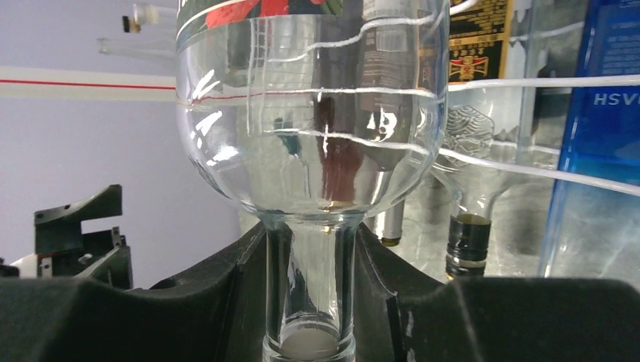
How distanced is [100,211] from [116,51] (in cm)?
39.3

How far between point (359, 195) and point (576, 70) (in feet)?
0.472

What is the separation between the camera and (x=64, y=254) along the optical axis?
429 mm

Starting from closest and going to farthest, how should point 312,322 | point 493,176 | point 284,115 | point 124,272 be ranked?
point 284,115 → point 312,322 → point 493,176 → point 124,272

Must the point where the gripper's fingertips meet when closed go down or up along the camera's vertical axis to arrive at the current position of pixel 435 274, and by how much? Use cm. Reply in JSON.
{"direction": "down", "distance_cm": 8.2}

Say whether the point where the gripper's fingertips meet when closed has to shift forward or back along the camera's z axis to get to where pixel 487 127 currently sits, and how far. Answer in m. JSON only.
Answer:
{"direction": "forward", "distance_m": 0.058}

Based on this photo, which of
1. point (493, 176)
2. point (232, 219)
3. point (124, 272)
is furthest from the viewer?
point (232, 219)

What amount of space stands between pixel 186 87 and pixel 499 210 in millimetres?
268

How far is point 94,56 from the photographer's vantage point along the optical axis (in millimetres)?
814

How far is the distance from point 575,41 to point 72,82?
1.321 ft

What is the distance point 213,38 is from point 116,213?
47.6cm

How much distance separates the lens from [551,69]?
0.230 meters

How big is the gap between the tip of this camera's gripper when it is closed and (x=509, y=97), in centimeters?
14.3

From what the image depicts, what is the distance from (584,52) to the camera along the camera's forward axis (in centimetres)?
15.3

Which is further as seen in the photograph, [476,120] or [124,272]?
[124,272]

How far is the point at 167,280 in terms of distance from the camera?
0.241 feet

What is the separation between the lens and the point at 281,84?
0.261 ft

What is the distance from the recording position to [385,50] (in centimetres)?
8.1

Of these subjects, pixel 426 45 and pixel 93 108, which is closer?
pixel 426 45

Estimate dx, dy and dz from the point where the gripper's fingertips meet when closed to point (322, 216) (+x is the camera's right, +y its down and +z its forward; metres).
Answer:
(0.005, -0.008, -0.058)

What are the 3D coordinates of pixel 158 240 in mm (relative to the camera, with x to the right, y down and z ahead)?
(-445, 163, 863)

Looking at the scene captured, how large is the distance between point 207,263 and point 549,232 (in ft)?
0.633

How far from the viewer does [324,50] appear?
0.078 meters

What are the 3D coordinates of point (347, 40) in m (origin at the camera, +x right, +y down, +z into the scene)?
(0.005, -0.034, 0.079)

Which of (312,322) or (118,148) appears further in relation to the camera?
(118,148)

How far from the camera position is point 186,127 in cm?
9.4

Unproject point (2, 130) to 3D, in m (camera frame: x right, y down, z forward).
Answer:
(-0.717, -0.108, 0.719)
